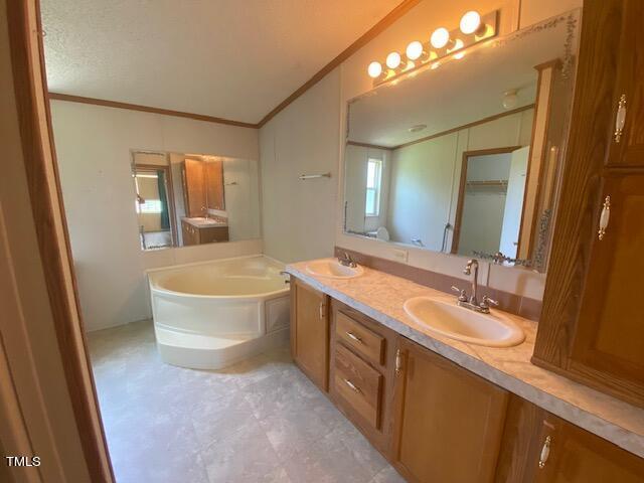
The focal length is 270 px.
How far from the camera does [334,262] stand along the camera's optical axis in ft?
7.43

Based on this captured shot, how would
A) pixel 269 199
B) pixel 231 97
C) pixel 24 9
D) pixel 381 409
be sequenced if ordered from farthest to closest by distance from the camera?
pixel 269 199 → pixel 231 97 → pixel 381 409 → pixel 24 9

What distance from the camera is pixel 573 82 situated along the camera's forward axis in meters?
1.09

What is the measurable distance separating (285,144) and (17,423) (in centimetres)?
285

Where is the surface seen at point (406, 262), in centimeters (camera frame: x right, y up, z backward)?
(56, -14, -180)

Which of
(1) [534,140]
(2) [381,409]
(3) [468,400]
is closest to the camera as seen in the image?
(3) [468,400]

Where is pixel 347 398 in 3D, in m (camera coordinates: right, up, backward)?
(0.16, -0.99, -1.67)

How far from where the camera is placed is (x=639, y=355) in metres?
0.70

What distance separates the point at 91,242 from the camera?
271 cm

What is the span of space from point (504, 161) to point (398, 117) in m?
0.76

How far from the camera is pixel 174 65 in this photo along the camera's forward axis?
2.09m

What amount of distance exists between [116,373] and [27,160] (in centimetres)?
239

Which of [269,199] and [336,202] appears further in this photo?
[269,199]

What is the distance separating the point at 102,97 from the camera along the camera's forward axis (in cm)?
252

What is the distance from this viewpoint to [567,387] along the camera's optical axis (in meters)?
0.79

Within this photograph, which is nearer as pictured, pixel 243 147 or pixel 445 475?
pixel 445 475

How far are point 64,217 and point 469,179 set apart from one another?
5.41ft

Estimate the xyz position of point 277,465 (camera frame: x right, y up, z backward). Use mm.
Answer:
(-243, -1216, -1454)

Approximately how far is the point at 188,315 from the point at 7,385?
82.3 inches

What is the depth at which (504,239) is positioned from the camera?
1.33 meters

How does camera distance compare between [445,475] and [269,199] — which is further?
[269,199]

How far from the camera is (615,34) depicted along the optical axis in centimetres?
70

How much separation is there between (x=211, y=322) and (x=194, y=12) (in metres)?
2.23
